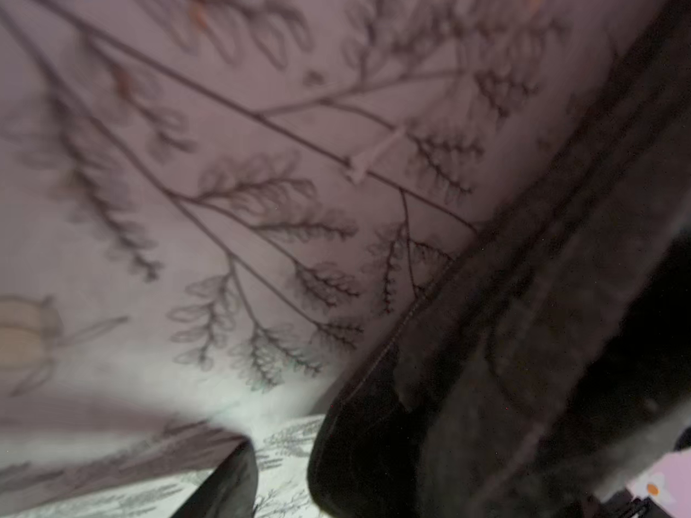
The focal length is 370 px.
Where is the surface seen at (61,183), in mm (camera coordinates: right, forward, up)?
(-31, 45, 8)

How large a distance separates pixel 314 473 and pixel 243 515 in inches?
1.21

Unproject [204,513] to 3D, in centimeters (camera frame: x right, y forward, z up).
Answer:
(-2.5, 7.4, -4.4)

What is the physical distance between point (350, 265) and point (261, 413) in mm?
44

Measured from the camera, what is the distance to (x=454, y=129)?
0.192ft

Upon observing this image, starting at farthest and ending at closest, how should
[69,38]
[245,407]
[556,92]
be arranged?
1. [245,407]
2. [556,92]
3. [69,38]

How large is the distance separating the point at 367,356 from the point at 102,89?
2.88 inches

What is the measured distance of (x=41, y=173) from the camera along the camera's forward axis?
0.044 meters

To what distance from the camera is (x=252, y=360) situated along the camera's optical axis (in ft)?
0.255

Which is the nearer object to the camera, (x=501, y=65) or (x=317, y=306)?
(x=501, y=65)

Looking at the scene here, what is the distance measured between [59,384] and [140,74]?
0.048m

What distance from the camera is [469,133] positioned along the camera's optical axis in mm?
60

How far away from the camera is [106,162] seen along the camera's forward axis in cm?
4.5

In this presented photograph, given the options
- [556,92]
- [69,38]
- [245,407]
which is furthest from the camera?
[245,407]

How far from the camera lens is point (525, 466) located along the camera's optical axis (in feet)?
0.210

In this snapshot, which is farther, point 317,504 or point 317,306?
point 317,504

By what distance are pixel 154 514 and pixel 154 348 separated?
0.204 ft

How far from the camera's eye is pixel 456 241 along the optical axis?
0.078 metres

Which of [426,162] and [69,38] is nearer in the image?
[69,38]

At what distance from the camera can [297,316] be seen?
0.244 ft

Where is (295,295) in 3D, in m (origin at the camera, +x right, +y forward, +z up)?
(-0.009, 0.070, -0.006)

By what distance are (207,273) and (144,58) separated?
0.095 feet

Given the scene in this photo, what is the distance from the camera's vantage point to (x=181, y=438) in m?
0.086
